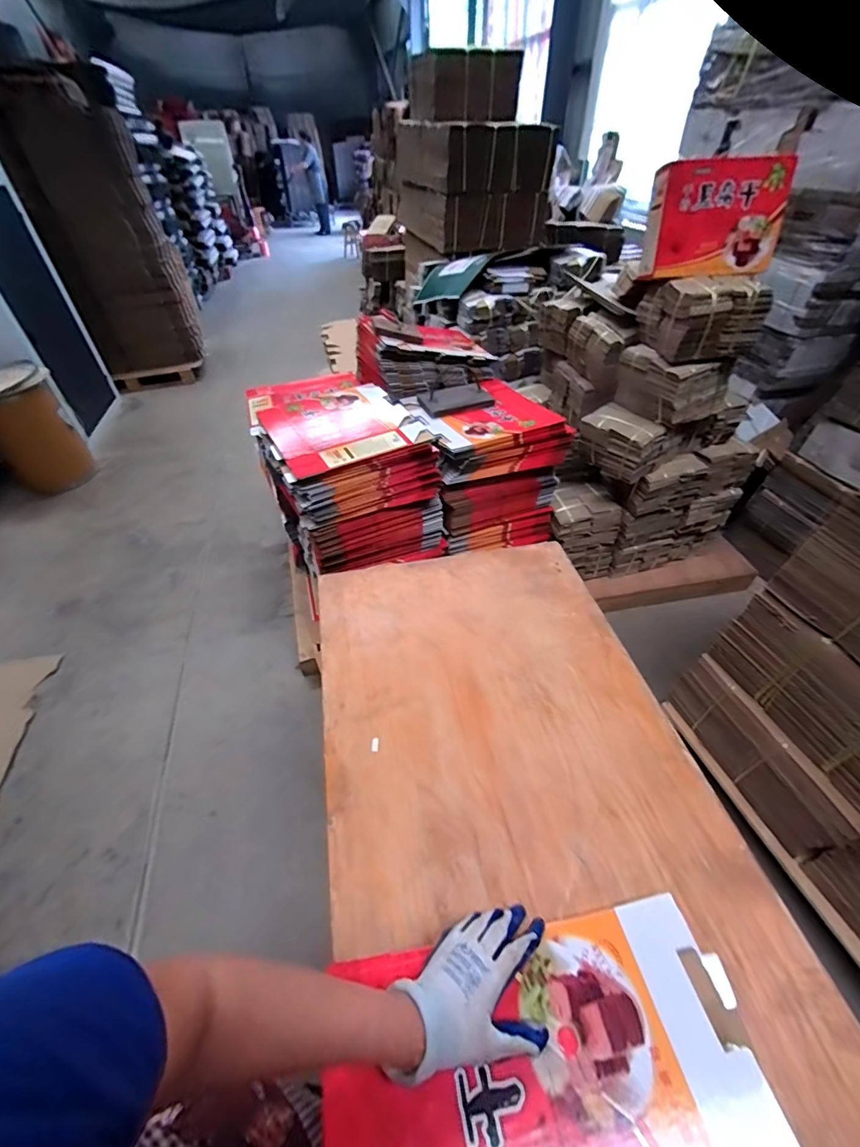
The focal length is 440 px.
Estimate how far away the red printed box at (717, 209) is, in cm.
126.9
